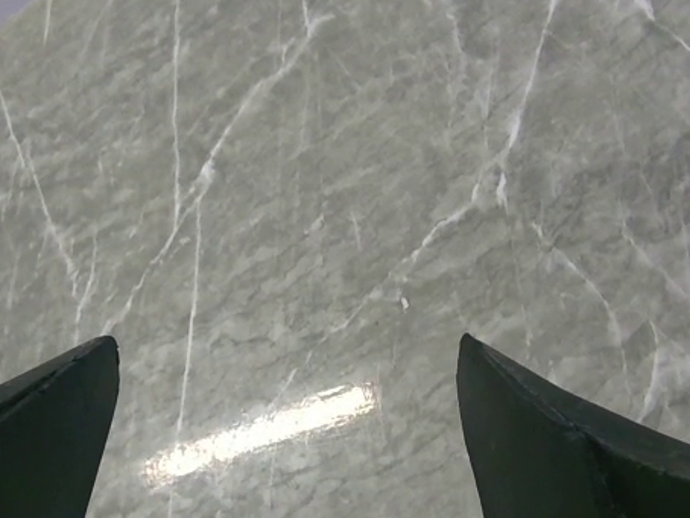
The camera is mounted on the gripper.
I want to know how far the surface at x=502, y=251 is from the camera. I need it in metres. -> 0.368 m
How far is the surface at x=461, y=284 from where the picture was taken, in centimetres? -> 37.1 cm
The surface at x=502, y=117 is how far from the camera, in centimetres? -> 39.0 cm
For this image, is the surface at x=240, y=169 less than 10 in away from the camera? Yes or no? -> no
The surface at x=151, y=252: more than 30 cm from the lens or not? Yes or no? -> yes
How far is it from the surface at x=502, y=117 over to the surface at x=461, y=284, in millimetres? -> 112 mm
